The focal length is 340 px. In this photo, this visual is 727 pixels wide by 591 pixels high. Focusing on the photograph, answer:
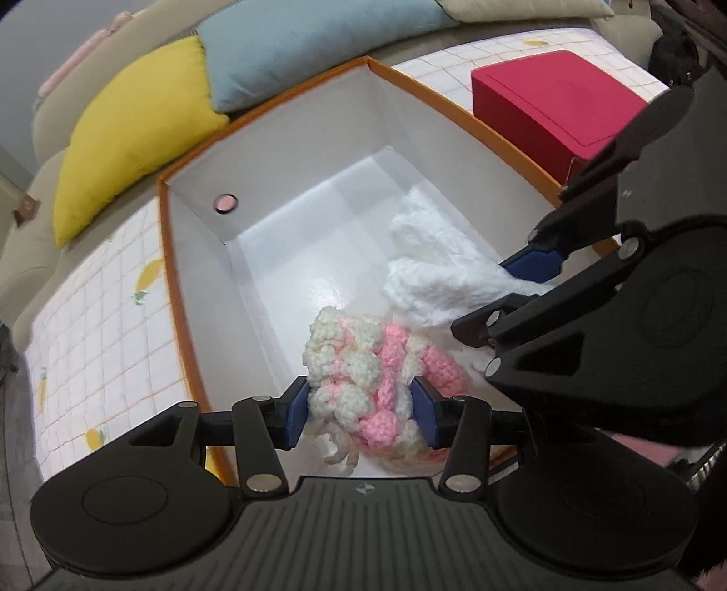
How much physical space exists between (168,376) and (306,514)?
0.976 feet

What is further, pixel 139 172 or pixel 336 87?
pixel 139 172

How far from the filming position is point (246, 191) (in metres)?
0.286

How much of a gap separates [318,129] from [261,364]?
0.205m

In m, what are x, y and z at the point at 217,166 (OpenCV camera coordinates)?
(-0.125, -0.115, 0.251)

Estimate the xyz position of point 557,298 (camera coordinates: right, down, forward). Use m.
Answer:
(0.048, -0.001, 0.076)

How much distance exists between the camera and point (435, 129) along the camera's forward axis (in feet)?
0.709

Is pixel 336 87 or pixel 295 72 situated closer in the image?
pixel 336 87

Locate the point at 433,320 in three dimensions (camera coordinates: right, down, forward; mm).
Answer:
(30, 8, 148)

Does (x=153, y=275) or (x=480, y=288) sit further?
(x=153, y=275)

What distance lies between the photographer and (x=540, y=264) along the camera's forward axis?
13.3 cm

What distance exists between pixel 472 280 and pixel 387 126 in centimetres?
22.0

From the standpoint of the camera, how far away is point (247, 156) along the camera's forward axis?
0.258 metres

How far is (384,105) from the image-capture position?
26.3cm

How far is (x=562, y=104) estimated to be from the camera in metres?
0.160

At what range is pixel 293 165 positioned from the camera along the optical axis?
0.951 feet

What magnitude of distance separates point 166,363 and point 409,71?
46.7 centimetres

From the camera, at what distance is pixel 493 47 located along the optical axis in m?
0.380

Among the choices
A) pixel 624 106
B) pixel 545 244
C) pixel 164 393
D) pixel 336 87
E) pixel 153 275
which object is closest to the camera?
pixel 545 244

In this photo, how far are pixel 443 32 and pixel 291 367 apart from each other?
563mm

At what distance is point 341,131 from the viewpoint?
11.10 inches

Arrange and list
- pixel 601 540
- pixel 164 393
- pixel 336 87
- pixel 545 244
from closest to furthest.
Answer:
pixel 601 540 < pixel 545 244 < pixel 336 87 < pixel 164 393

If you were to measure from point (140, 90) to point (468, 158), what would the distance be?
1.904 ft
